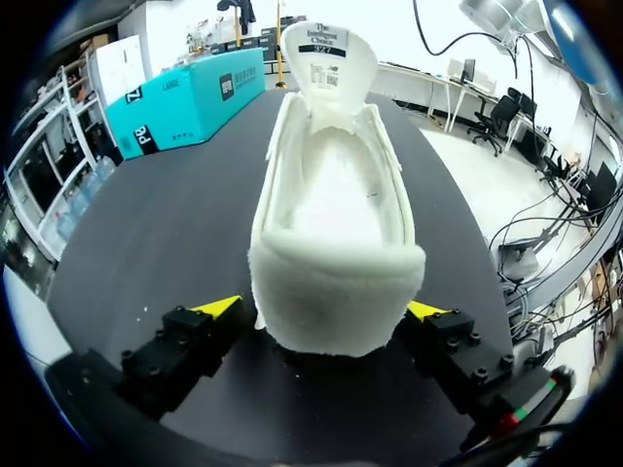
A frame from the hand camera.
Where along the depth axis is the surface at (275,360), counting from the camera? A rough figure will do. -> Somewhere near 5 inches.
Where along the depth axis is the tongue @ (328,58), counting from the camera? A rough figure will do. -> Somewhere near 4 inches.
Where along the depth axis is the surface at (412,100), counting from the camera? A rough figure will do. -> Somewhere near 101 inches.
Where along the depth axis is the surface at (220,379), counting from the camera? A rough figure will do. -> Somewhere near 4 inches.
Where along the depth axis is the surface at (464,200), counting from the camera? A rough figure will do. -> Somewhere near 9 inches.
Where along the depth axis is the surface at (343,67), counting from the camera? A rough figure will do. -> Somewhere near 5 inches.
